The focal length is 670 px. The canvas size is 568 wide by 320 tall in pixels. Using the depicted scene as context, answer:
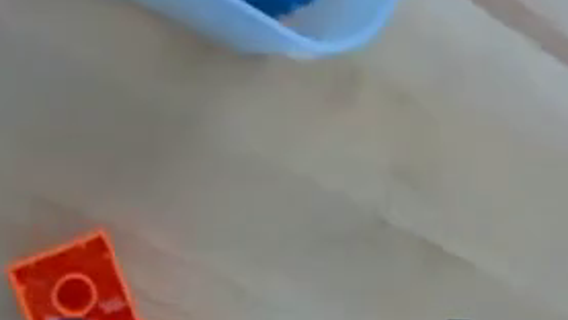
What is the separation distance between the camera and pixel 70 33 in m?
0.21

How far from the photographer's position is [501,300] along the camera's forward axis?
0.27 meters

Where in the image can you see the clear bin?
[265,29]

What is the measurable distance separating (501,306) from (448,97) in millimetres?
86

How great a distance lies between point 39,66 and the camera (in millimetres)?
209

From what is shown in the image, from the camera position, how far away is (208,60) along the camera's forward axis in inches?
9.00

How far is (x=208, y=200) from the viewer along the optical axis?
22.8cm

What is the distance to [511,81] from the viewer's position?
270 mm

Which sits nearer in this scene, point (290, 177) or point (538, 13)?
point (290, 177)

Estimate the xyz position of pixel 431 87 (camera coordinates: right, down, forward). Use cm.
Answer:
(5.4, -2.6, 25.7)

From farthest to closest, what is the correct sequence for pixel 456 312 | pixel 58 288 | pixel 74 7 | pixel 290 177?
pixel 456 312 > pixel 290 177 > pixel 74 7 > pixel 58 288

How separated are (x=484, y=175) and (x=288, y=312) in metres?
0.09

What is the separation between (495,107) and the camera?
10.51 inches

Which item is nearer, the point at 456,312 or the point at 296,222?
the point at 296,222

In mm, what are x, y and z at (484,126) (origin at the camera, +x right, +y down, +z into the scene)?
(76, -12, 266)

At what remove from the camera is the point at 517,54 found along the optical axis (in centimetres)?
27.0

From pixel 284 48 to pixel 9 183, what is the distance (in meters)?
0.10

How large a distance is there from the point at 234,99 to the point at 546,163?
0.13 m
